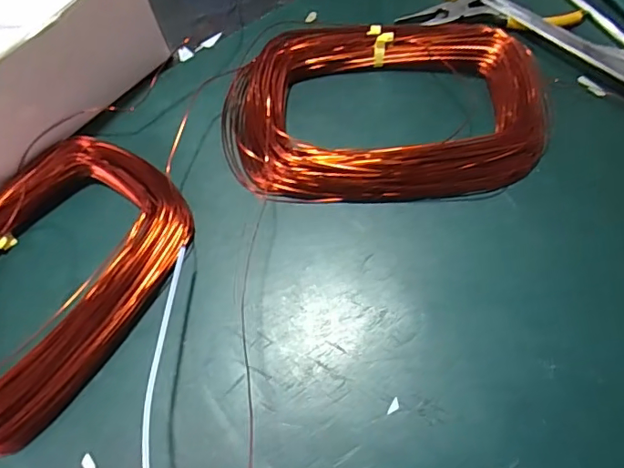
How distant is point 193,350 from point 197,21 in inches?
9.38

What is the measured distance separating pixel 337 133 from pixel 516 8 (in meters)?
0.150

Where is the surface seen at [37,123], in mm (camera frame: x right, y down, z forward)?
(-167, -67, 309)

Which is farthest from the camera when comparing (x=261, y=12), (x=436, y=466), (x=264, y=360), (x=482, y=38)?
(x=261, y=12)

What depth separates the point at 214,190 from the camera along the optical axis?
314 millimetres

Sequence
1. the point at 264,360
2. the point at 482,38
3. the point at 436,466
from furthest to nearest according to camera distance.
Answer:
the point at 482,38
the point at 264,360
the point at 436,466

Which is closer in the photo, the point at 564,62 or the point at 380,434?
the point at 380,434

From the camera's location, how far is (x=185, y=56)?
35.6 cm

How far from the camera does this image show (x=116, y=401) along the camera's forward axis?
0.265 m

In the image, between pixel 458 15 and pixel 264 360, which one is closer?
pixel 264 360

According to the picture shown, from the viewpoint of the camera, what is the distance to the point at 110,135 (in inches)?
12.84

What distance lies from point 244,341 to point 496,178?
6.73 inches

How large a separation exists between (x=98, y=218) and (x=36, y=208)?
3.7 cm

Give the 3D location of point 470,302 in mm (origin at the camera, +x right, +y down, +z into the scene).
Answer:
(90, 39, 289)

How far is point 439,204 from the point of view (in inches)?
11.80

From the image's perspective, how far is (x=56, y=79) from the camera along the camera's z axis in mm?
297

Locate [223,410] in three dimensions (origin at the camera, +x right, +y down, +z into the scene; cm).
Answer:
(-4.6, 9.1, 26.2)

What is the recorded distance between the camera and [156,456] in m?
0.253

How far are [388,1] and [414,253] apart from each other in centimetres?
19.2

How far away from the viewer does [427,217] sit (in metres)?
0.300

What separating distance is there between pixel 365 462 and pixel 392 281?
9.5cm

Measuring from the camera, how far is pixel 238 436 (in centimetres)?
25.7

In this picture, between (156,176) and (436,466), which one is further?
(156,176)
